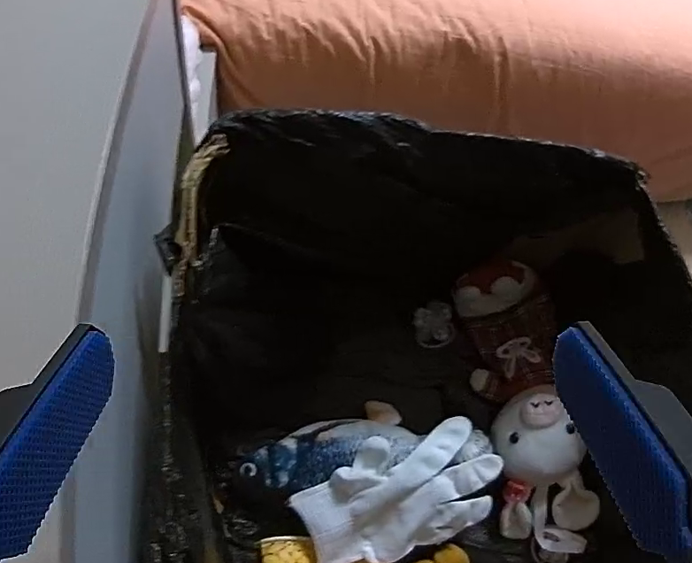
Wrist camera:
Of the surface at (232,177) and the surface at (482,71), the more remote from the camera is the surface at (482,71).
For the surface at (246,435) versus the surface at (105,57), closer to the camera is the surface at (105,57).
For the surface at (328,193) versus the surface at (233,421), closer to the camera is the surface at (328,193).
